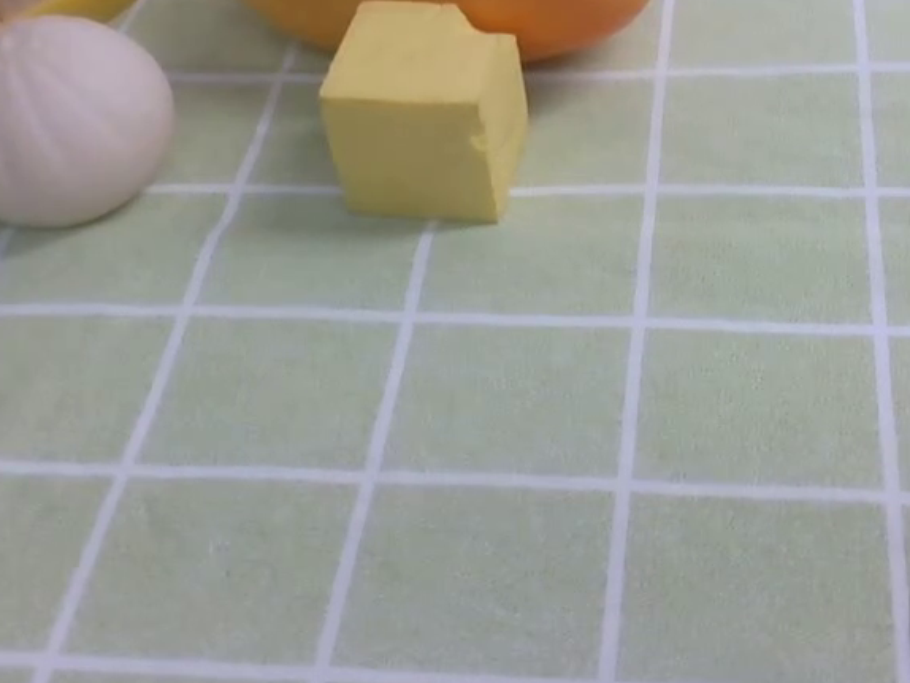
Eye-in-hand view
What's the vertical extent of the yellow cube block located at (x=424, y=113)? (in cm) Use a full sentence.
The yellow cube block located at (x=424, y=113) rises 3.6 cm from the table.
